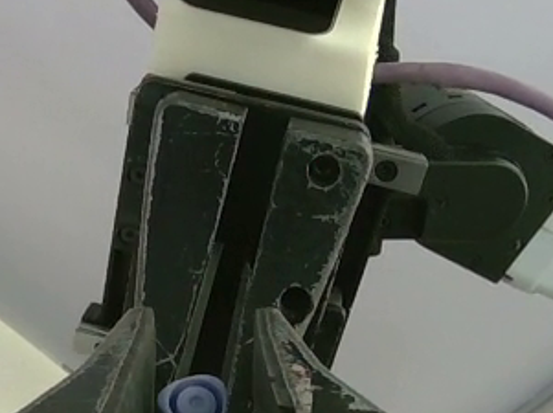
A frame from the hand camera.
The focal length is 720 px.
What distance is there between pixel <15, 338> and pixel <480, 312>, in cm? around 42.1 cm
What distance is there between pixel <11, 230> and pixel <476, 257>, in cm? around 47.6 cm
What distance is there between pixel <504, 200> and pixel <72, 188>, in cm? around 45.0 cm
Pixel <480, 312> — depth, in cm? around 68.4 cm
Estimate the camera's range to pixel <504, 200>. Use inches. around 10.4 in
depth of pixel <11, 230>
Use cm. around 63.8 cm
